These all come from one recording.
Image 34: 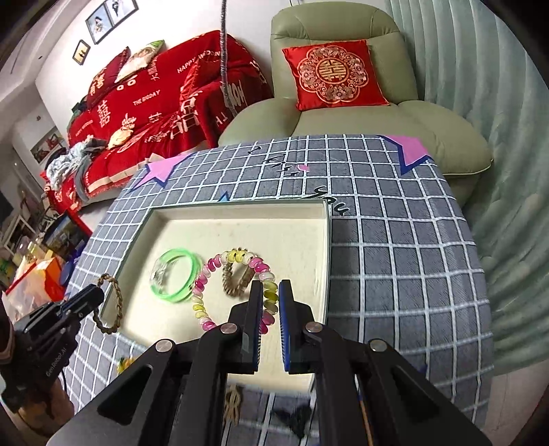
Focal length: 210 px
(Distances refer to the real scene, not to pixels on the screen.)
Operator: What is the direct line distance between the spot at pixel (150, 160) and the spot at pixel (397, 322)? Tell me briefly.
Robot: 1209 mm or so.
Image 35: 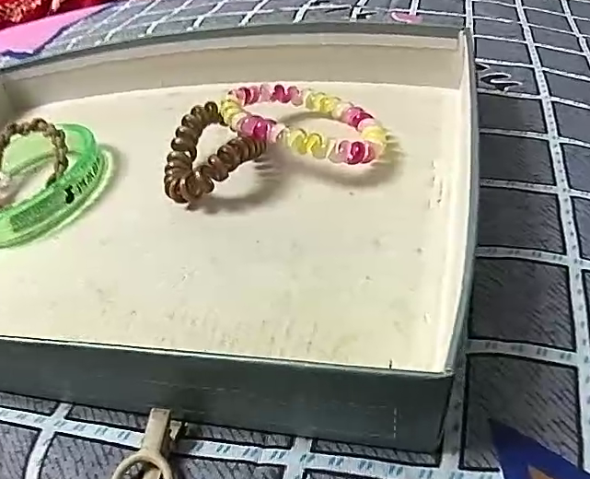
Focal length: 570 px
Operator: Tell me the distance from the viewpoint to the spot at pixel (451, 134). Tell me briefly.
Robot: About 247 mm from the camera.
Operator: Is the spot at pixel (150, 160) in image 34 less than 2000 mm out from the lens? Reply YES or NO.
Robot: YES
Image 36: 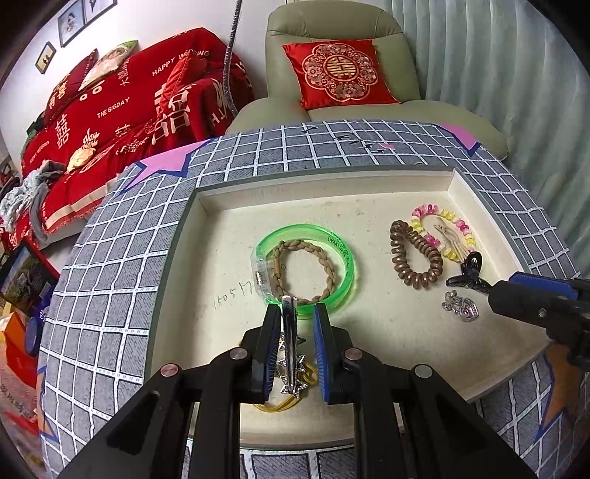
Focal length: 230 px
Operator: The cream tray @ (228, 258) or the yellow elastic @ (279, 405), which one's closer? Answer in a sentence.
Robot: The yellow elastic is the nearer one.
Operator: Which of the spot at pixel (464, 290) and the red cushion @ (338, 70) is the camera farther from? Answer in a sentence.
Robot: The red cushion @ (338, 70) is further away.
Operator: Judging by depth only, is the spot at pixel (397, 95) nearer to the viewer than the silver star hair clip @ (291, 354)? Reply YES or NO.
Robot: NO
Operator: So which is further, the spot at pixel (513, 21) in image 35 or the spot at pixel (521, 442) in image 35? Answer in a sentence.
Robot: It's the spot at pixel (513, 21) in image 35.
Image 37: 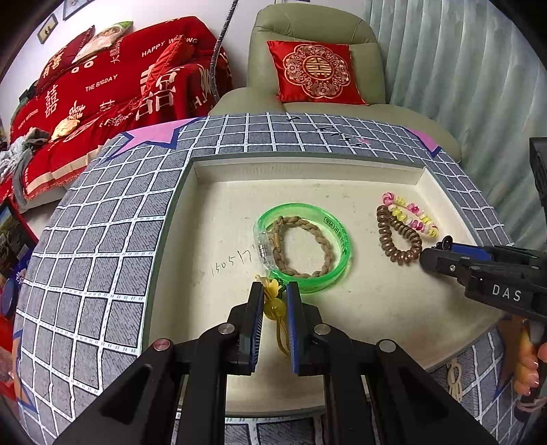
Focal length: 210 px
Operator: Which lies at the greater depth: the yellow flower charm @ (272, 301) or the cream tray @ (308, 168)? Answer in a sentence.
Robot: The cream tray is the farther one.
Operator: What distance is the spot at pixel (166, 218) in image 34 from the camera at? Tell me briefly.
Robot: Around 342 mm.
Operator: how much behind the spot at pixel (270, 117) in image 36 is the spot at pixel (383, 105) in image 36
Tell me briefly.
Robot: About 157 mm further away.
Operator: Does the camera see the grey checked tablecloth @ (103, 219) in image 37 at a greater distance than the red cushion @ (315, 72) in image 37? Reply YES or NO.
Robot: NO
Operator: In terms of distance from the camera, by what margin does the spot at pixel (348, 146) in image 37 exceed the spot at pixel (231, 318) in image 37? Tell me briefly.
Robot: By about 208 mm.
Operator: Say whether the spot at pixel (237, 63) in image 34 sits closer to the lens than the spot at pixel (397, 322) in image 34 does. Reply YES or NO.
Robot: NO
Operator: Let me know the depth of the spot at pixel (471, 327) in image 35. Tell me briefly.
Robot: Roughly 166 mm from the viewpoint.
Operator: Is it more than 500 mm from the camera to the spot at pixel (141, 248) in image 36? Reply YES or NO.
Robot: NO
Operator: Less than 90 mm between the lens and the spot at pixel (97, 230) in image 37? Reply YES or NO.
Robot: NO
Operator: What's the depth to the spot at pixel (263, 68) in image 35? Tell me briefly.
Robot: Estimated at 302 mm.
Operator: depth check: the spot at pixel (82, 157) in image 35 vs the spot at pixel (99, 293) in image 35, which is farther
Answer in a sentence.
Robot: The spot at pixel (82, 157) in image 35 is the farther one.
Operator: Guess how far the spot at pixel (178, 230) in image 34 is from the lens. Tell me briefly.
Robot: Depth: 324 mm.
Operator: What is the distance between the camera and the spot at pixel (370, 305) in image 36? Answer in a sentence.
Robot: It's roughly 153 mm from the lens.
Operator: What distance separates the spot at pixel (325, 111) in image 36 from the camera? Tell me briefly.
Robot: Estimated at 724 mm.
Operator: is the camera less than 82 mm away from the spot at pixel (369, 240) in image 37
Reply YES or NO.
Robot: NO
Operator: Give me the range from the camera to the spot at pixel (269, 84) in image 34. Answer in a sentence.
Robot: That's 1215 mm.
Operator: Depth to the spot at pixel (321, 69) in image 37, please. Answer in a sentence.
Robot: It's about 706 mm away.
